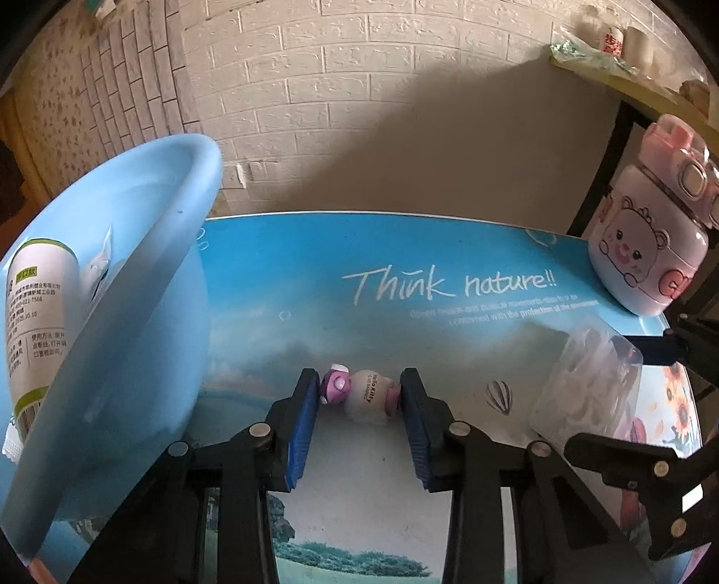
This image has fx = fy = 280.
**Which has the lower depth value, point x=540, y=499 or point x=299, y=521?
a) point x=299, y=521 b) point x=540, y=499**
b) point x=540, y=499

**Which one is more distant from the lens: point x=557, y=158 or point x=165, y=343?
a) point x=165, y=343 b) point x=557, y=158**
b) point x=557, y=158

**Which is closest to the camera between point x=479, y=405 and point x=261, y=288?
a) point x=261, y=288 b) point x=479, y=405**
b) point x=479, y=405

**Tell me the distance from the viewpoint to point x=517, y=244.
a) 195 mm b) 98 mm**
a) 195 mm

**Compute the norm of the vector from point x=557, y=158 to point x=517, y=244.
a) 73 mm b) 561 mm c) 144 mm d) 284 mm**
b) 561 mm

**What's the length of the vector from point x=261, y=288 to point x=165, y=343?
a) 202 mm b) 95 mm c) 138 mm**
b) 95 mm

